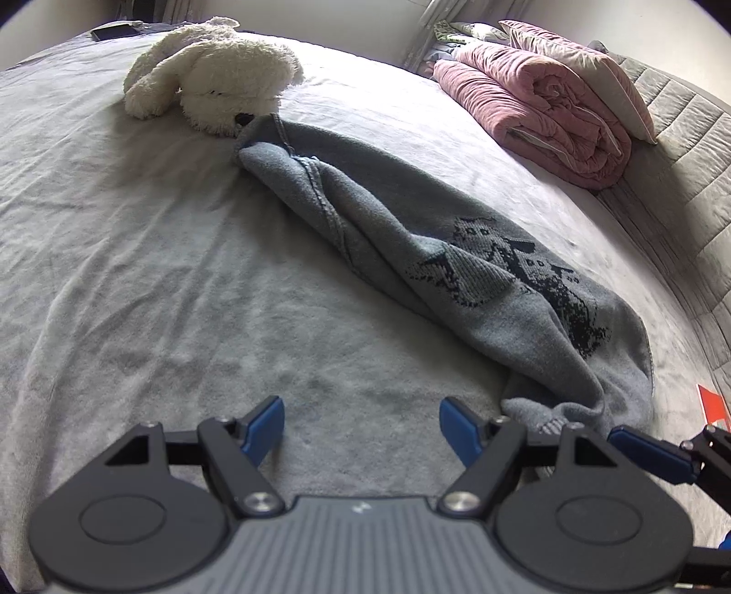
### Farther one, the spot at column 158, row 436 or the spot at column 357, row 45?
The spot at column 357, row 45

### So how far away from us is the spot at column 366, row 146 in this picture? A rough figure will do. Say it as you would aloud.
Thirty centimetres

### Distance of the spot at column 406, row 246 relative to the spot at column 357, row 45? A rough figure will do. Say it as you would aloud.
Two hundred twenty-nine centimetres

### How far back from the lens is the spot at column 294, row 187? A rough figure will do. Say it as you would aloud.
Twenty-three centimetres

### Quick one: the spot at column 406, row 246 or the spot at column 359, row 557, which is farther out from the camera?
The spot at column 406, row 246

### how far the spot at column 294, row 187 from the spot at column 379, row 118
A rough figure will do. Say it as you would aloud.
Thirty-eight centimetres

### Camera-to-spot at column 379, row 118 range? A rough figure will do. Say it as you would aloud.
Fifty-one centimetres

